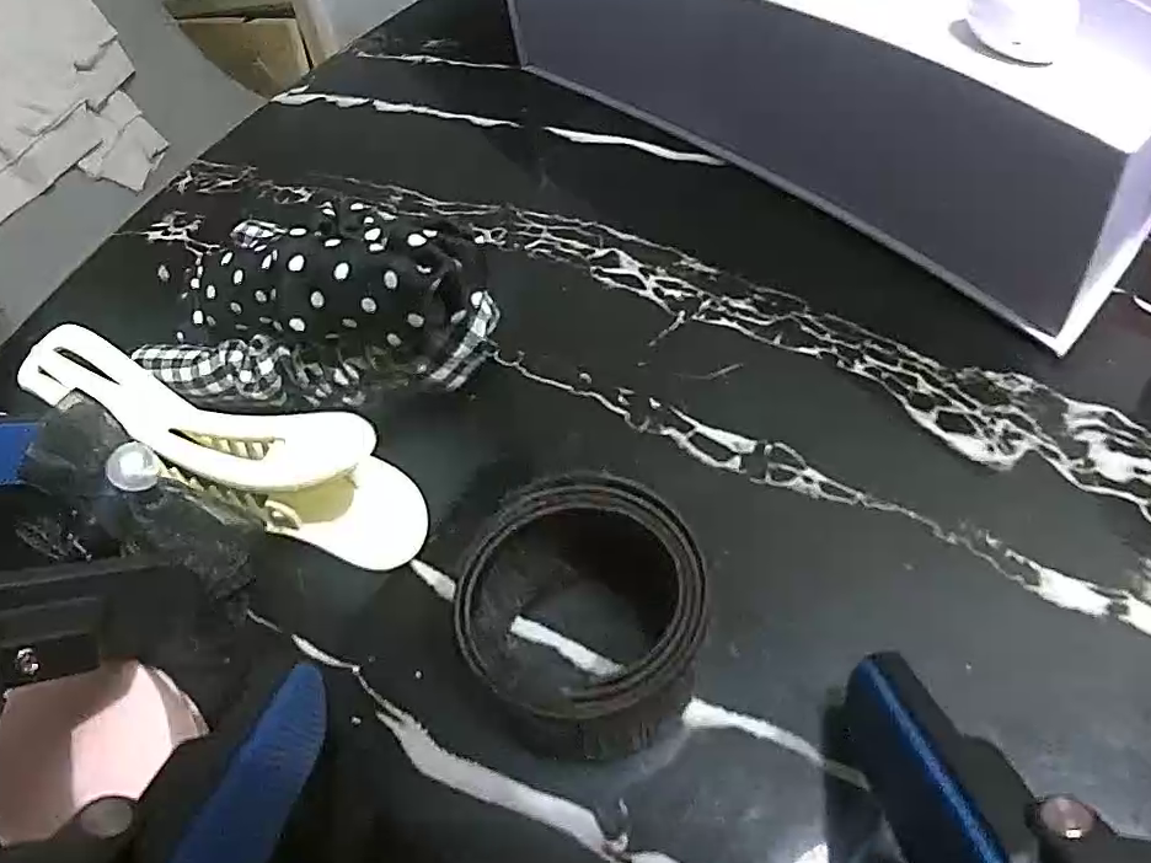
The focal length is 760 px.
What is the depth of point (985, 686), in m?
0.121
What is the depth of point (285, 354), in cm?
16.2
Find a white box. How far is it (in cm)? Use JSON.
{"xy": [1017, 181], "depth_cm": 14.4}
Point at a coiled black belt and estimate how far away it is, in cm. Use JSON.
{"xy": [587, 531], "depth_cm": 12.8}
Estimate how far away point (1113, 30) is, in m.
0.244
